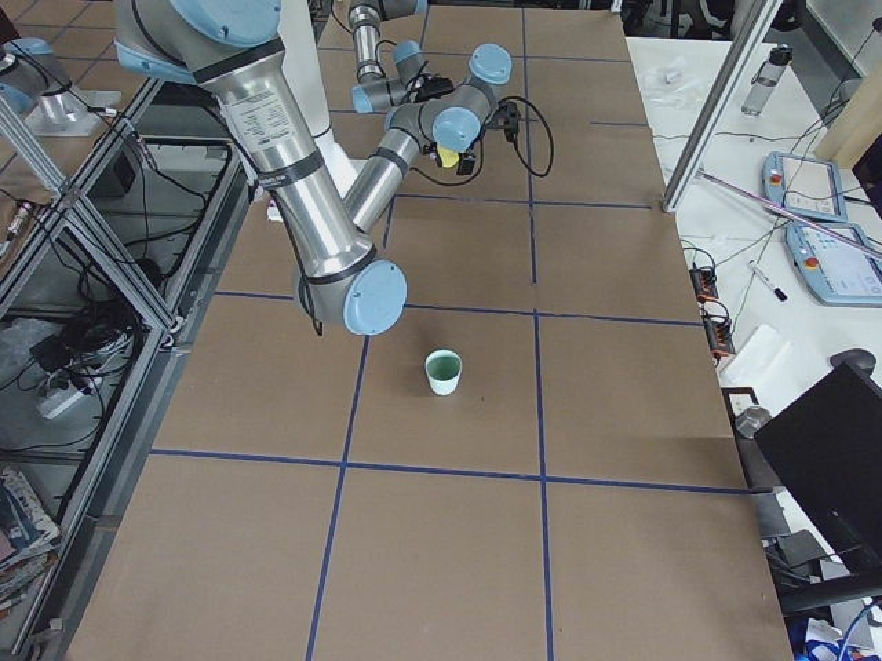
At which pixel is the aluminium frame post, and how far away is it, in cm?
(757, 24), 101.7 cm
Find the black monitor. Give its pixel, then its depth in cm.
(822, 452), 83.9 cm
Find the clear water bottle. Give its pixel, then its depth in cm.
(769, 73), 181.4 cm
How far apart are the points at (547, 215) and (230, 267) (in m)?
0.87
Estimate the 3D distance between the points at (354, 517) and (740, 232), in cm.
138.2
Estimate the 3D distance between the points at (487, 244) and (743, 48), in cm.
69.3
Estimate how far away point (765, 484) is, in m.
1.04
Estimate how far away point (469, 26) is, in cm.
206.6
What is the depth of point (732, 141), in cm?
180.5
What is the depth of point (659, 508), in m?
0.97
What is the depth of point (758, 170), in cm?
168.3
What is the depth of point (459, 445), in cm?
104.8
